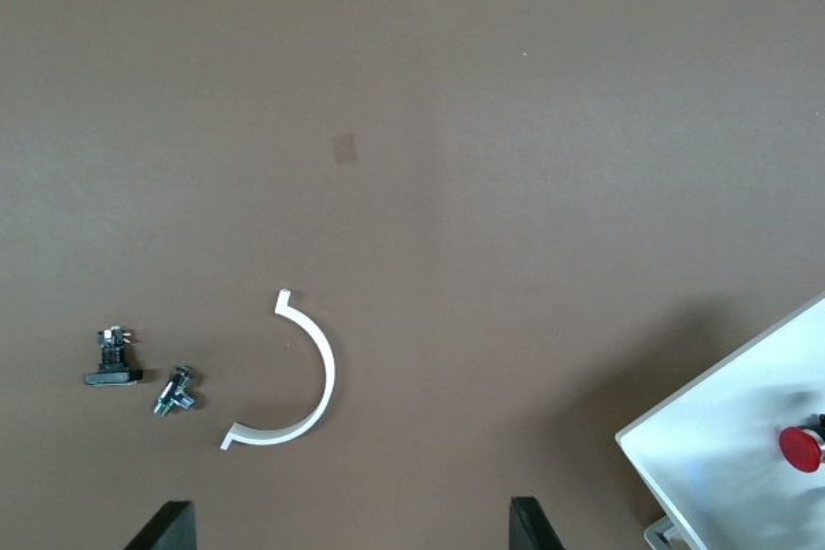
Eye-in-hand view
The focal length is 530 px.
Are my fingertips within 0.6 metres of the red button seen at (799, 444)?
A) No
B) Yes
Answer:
B
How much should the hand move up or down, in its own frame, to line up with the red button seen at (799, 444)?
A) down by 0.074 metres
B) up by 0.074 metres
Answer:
A
